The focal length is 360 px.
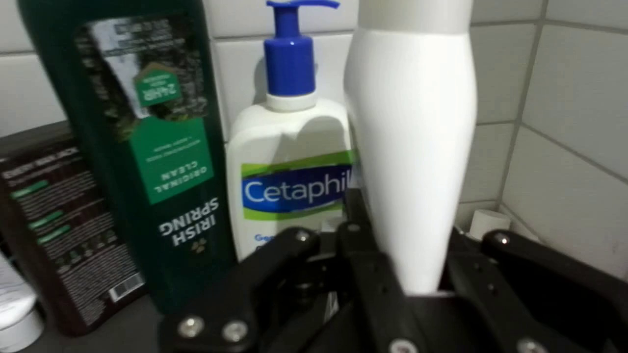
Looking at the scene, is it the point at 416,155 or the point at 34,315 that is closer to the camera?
the point at 416,155

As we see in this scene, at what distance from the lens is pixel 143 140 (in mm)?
201

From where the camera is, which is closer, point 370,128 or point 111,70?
point 370,128

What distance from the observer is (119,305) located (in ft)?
0.893

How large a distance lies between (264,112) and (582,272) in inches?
7.16

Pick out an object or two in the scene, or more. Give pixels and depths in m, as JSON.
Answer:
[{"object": "dark brown box", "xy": [69, 231], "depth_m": 0.230}, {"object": "dark green Irish Spring bottle", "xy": [143, 147], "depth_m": 0.202}, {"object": "plain white bottle", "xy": [411, 127], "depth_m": 0.104}, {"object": "Cetaphil pump bottle", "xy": [289, 142], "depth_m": 0.216}]

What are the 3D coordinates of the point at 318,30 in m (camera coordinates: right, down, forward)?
(0.003, -0.100, 0.247)

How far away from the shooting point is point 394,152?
0.353ft

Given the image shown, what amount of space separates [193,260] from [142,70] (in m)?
0.132

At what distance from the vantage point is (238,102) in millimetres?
263

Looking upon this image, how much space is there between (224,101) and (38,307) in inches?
7.80

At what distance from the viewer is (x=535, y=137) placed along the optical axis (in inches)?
10.62

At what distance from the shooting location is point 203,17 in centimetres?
20.9

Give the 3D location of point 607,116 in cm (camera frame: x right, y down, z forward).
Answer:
(16.9, -3.5, 20.8)

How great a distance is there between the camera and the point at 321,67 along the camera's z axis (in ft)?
0.848

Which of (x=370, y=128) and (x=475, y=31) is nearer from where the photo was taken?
(x=370, y=128)

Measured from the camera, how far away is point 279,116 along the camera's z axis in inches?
8.74

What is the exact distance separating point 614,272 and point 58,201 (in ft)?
1.105
